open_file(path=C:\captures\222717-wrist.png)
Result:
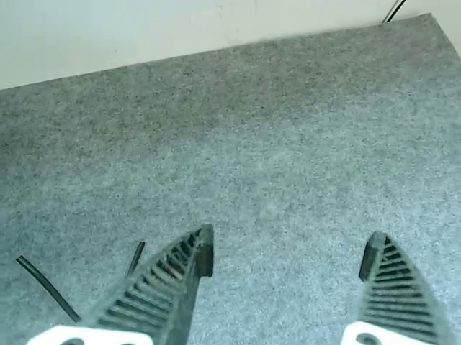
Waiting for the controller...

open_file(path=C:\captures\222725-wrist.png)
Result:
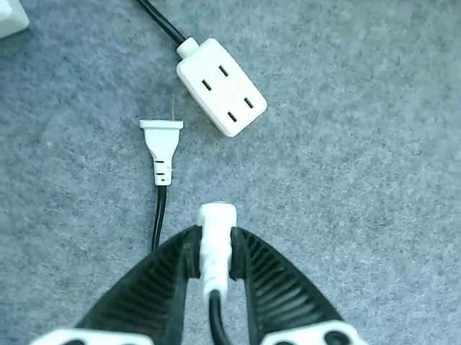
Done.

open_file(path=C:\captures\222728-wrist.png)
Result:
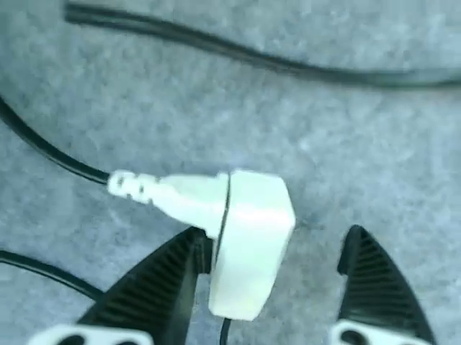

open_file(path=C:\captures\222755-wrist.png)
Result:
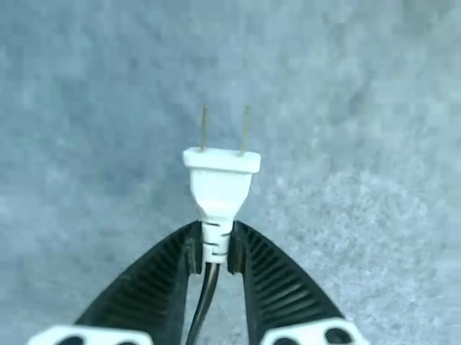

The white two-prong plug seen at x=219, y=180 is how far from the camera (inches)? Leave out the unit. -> 4.2
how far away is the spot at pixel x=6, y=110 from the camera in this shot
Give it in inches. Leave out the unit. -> 4.6
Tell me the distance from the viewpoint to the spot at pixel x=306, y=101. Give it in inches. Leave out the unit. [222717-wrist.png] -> 14.7
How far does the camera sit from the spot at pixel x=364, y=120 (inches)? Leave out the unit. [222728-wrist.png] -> 4.5
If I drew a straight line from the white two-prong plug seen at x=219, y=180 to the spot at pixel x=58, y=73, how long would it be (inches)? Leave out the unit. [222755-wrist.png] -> 2.8
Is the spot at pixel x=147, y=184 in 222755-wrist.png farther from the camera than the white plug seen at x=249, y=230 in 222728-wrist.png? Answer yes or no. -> Yes
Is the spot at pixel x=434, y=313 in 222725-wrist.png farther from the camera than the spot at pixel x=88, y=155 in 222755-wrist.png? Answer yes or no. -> Yes
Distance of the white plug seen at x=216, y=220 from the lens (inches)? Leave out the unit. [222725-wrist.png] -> 4.9
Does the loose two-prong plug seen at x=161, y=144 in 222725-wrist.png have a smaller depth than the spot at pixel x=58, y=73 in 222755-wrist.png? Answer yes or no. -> No
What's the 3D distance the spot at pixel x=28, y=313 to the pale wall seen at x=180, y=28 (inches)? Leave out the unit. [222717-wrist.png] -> 12.0
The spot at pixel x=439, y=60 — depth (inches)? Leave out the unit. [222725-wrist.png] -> 8.9
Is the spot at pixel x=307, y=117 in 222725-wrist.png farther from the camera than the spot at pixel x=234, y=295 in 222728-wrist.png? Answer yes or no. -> Yes
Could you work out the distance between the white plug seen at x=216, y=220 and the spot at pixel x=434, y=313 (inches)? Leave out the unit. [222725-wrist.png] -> 9.4
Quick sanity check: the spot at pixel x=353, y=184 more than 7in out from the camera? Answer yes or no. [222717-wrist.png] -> Yes
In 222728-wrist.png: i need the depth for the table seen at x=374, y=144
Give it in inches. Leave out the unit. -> 4.6
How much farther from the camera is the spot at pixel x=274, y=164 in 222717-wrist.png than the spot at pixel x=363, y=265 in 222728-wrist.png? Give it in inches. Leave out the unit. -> 9.4
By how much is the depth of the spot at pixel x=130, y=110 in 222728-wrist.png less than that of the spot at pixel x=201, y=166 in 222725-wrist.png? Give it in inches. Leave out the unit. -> 3.4
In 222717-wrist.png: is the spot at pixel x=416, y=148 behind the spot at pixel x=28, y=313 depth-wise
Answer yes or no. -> Yes
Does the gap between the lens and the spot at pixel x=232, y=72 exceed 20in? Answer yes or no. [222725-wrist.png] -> No
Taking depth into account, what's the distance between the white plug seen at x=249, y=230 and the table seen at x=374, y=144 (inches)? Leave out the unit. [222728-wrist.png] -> 2.2
